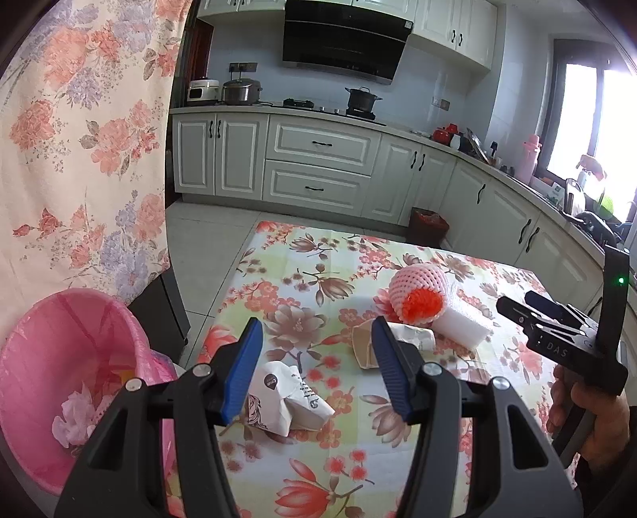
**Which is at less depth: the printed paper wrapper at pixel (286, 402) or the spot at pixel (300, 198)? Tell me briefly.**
Going with the printed paper wrapper at pixel (286, 402).

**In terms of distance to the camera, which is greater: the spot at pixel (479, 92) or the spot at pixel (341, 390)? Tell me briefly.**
Probably the spot at pixel (479, 92).

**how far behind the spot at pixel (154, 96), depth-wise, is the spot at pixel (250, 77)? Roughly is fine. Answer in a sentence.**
The spot at pixel (250, 77) is farther by 1.25 m.

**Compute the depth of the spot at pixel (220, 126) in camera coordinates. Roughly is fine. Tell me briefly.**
Maybe 1.42 m.

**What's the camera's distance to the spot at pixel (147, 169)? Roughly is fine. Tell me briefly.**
Around 0.44 m.

